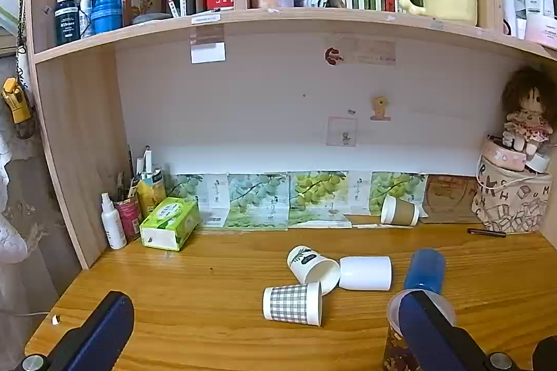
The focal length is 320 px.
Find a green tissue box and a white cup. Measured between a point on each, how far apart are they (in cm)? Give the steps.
Green tissue box: at (168, 226), depth ≈ 63.8 cm
White cup: at (361, 273), depth ≈ 50.1 cm
Difference in the image plane ≈ 36.4 cm
Depth difference = 63.8 − 50.1 = 13.7 cm
Distance = √(difference in the image plane² + depth difference²) = √(36.4² + 13.7²) = 38.9 cm
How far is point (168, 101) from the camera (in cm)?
72.0
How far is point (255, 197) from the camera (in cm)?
81.1
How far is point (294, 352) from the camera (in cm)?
41.9
